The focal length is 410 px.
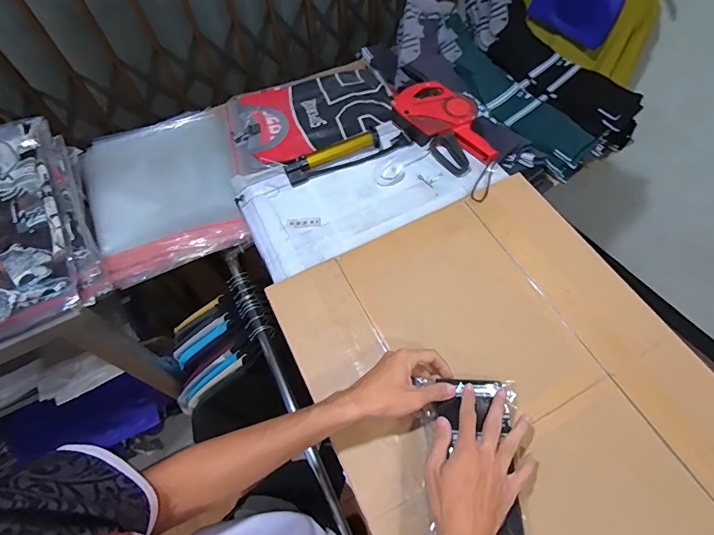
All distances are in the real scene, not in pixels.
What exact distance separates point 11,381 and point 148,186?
0.454 meters

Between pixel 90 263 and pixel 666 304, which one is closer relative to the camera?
pixel 90 263

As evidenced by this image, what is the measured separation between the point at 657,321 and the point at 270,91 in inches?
35.56

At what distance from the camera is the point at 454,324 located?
25.28 inches

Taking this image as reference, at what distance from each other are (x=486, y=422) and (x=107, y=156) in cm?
94.2

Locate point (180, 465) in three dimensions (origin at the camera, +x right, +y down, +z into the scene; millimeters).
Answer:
(-191, 214, 442)

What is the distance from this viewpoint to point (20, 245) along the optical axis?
0.571 meters

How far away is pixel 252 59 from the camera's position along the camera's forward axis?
5.929ft

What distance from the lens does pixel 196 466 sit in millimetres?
444

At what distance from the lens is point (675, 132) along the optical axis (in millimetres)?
1347

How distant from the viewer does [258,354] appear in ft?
2.774

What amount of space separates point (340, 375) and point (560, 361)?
32.3cm

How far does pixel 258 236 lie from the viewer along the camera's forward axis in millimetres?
732

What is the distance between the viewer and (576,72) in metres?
0.943

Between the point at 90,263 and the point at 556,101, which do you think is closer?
the point at 90,263

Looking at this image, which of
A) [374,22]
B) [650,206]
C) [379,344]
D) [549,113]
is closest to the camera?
[379,344]

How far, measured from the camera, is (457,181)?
76.3 centimetres

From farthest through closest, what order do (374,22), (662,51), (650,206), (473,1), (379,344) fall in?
(374,22)
(650,206)
(662,51)
(473,1)
(379,344)

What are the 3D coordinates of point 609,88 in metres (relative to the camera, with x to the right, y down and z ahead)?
(0.558, -0.396, 0.903)

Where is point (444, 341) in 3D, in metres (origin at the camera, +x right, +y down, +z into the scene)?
(0.135, 0.115, 0.630)

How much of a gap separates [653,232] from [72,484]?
1758mm

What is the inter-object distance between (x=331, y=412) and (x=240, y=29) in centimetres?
171.3
